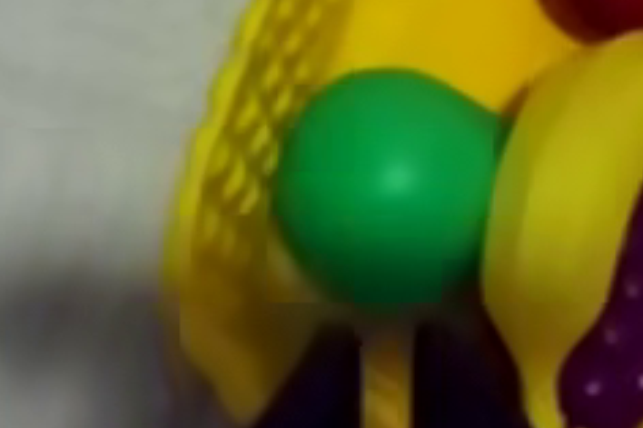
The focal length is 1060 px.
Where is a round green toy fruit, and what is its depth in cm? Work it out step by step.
Pixel: (388, 167)
Edges: (359, 305), (405, 73)
Size in the image = sqrt((405 - 359)^2 + (305 - 73)^2) = 237 px
Physical size ≈ 6.2 cm
Distance from the camera = focal length * physical size / size in the image = 1060 * 6.2 / 237 = 27.7 cm
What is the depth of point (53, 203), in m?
0.296
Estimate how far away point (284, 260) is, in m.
0.268
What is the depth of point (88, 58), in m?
0.309
